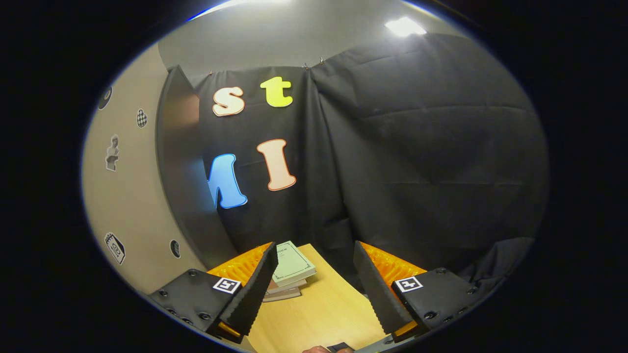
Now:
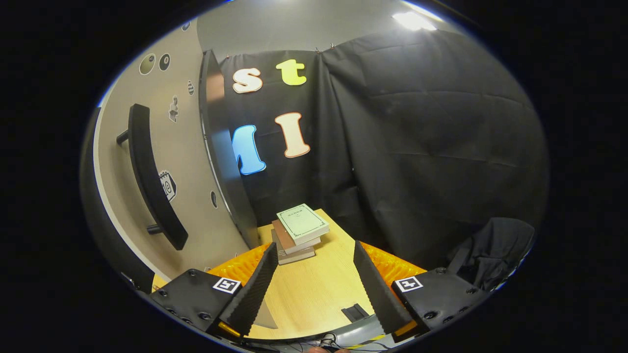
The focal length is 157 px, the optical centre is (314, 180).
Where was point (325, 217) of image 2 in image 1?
[312, 257]
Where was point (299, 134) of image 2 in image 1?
[283, 163]
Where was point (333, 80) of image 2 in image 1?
[322, 100]
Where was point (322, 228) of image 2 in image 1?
[308, 271]
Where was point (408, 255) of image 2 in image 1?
hidden
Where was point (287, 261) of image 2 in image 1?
[271, 299]
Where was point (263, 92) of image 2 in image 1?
[245, 115]
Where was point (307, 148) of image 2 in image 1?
[293, 179]
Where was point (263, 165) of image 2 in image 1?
[244, 199]
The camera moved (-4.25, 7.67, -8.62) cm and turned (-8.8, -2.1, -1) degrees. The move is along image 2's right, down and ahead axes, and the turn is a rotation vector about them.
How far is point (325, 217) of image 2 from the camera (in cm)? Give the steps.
In image 1: (312, 257)
Lens distortion: too large to triangulate
Estimated depth ≈ 89.3 cm
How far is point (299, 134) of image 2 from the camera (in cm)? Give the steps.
In image 1: (283, 163)
Lens distortion: too large to triangulate
Estimated depth ≈ 93.3 cm
